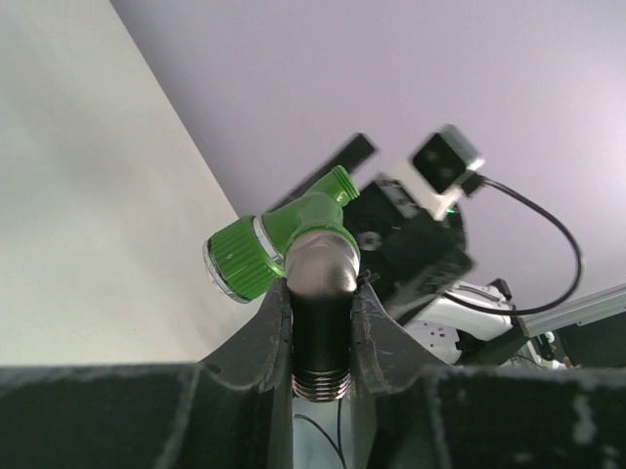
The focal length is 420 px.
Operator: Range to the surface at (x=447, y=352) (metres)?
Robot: 0.590 m
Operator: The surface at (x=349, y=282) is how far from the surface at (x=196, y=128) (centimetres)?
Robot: 84.1 cm
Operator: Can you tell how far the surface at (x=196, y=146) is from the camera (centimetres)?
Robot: 89.7 cm
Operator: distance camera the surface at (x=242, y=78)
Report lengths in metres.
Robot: 0.836 m
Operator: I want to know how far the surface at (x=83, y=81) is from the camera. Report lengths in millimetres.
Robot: 638 mm
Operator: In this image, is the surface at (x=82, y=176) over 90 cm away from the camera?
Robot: No
